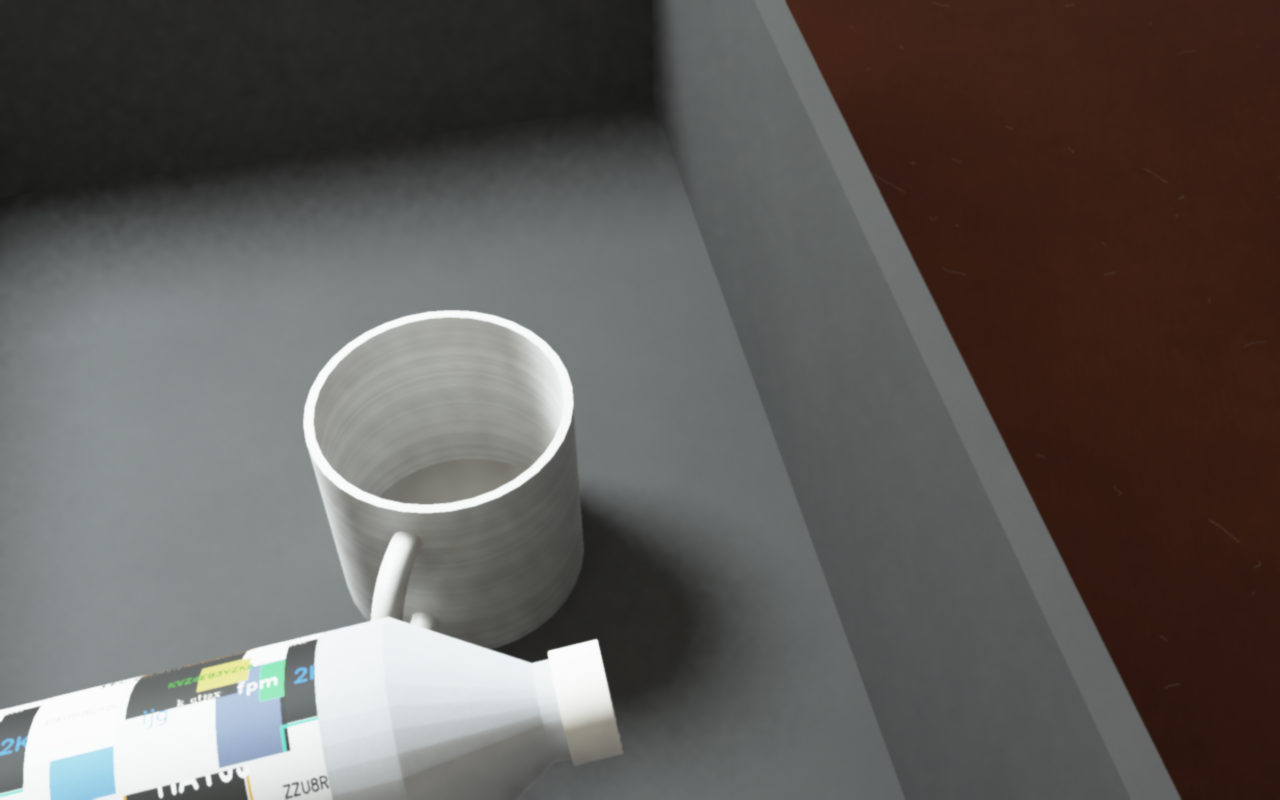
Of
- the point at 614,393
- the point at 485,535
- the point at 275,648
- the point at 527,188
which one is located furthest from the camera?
the point at 527,188

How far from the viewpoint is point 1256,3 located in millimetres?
801

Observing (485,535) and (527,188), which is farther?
(527,188)

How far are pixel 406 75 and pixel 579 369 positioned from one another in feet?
0.601

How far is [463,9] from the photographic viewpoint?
68.4 centimetres

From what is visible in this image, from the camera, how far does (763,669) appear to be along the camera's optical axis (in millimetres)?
527

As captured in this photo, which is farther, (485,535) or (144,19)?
(144,19)

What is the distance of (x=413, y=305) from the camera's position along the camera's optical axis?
65.2 cm

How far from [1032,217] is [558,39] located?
23.9 centimetres

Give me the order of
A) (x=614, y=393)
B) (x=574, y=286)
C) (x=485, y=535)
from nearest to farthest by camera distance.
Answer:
(x=485, y=535), (x=614, y=393), (x=574, y=286)

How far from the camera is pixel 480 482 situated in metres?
0.580

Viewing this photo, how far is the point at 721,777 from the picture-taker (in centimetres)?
49.9

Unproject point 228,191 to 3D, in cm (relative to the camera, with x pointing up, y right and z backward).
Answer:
(10.0, -19.6, -70.5)

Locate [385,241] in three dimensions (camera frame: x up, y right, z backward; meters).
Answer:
(0.073, -0.117, -0.680)

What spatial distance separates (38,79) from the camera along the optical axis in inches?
26.13

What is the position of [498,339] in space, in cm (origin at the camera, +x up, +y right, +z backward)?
(2.2, -5.1, -53.2)

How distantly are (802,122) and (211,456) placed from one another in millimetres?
279

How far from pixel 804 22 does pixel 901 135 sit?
0.106 m

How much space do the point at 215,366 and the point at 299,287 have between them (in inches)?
2.19

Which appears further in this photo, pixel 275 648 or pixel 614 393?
pixel 614 393

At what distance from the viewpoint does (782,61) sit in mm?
489

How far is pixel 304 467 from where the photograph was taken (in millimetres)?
592

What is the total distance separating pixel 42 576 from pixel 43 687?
5.0 cm
